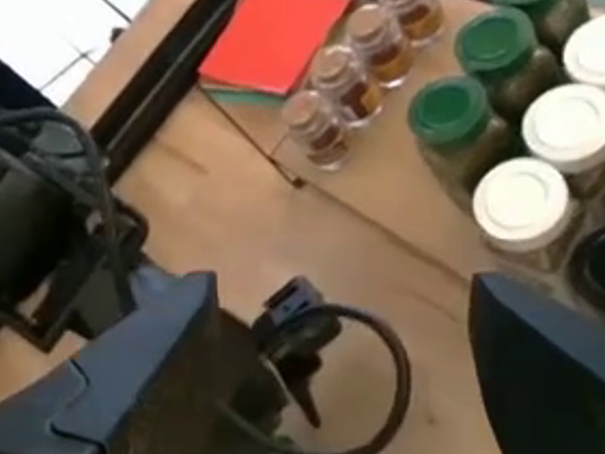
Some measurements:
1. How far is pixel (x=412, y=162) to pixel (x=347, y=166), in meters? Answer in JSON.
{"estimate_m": 0.052}
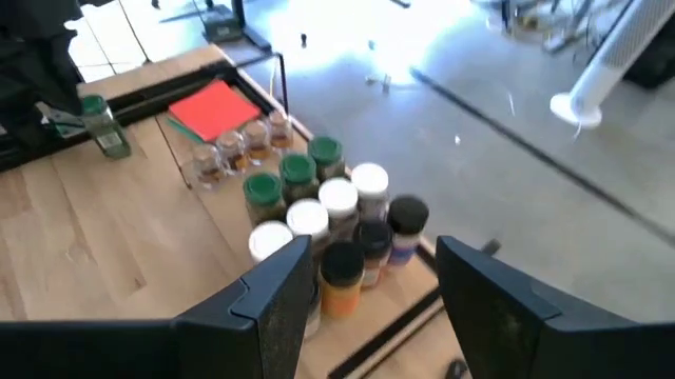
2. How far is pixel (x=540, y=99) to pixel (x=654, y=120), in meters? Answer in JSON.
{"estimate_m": 0.681}
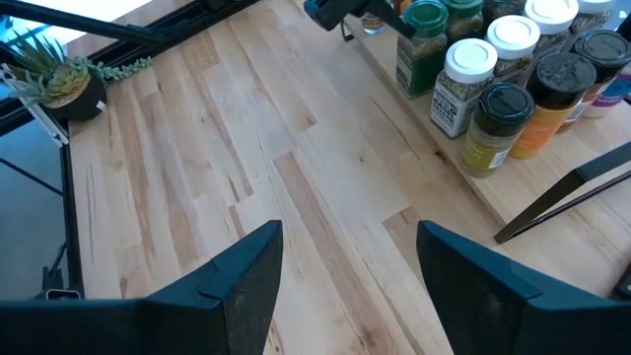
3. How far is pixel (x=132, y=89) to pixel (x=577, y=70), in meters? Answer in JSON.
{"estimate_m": 0.674}
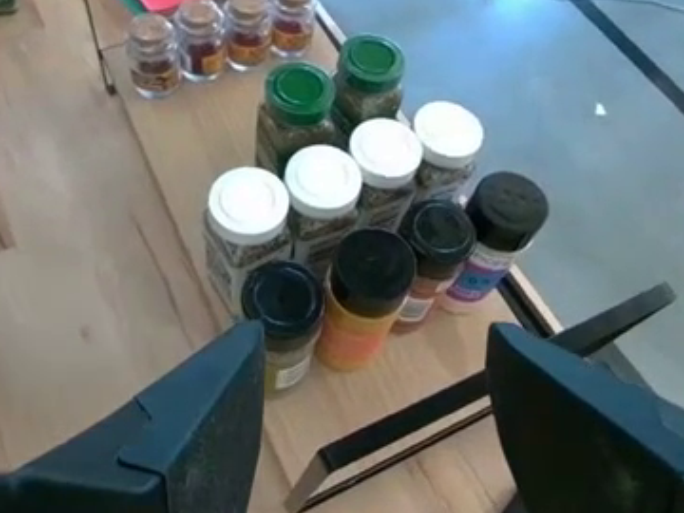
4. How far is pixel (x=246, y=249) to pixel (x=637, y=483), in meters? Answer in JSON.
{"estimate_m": 0.289}
